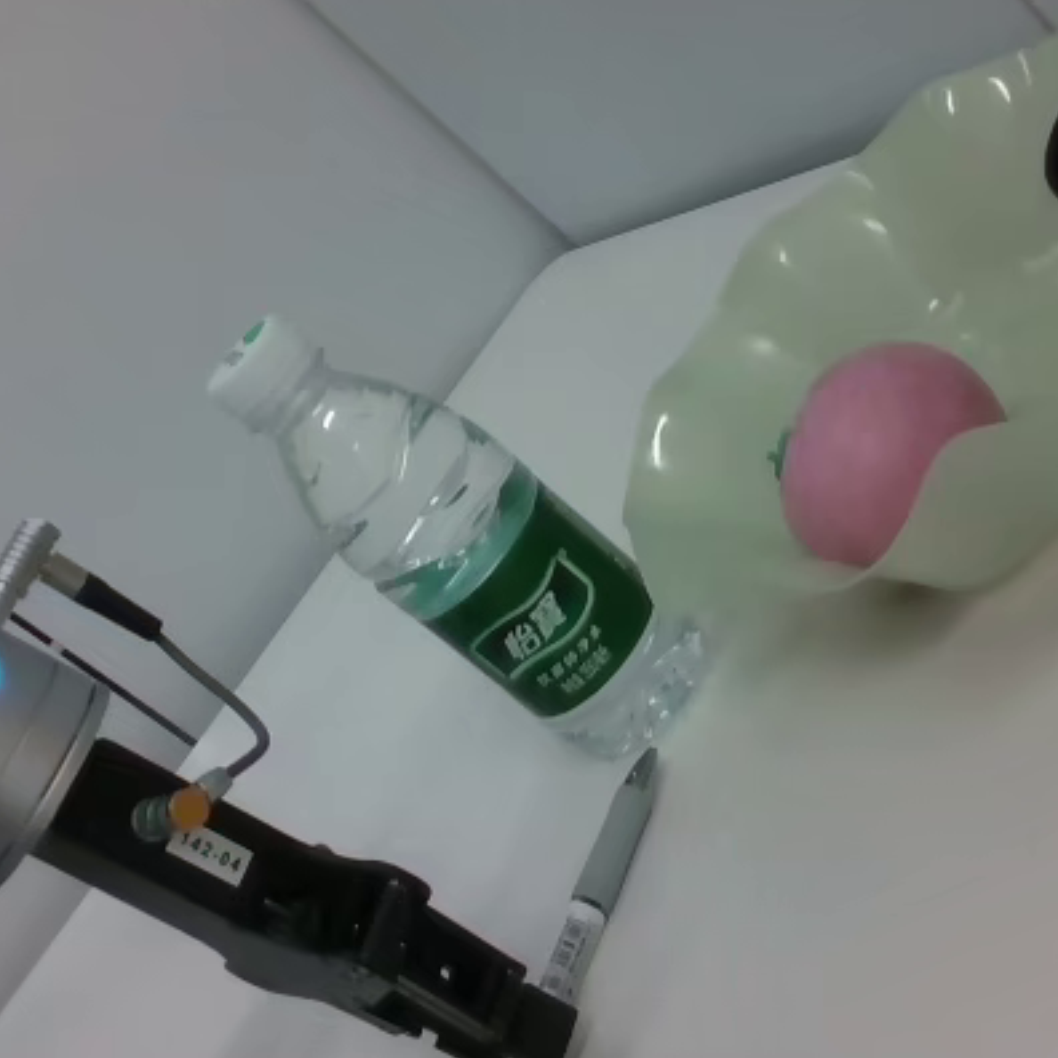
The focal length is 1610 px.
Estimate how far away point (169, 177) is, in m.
0.893
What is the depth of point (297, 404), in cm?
47.7
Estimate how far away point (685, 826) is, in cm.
47.1
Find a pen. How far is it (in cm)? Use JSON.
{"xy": [597, 891], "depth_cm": 46.8}
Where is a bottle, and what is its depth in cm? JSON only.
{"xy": [423, 503], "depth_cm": 48.3}
